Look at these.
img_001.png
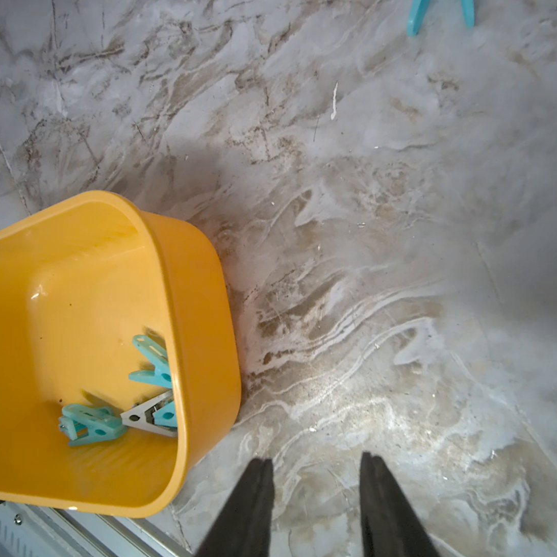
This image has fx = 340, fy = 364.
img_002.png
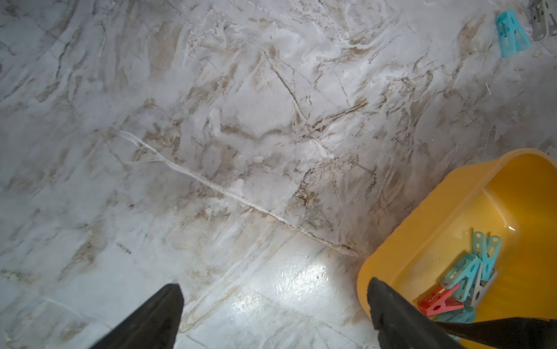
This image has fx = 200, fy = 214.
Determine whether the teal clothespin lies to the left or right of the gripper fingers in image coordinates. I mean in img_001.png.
right
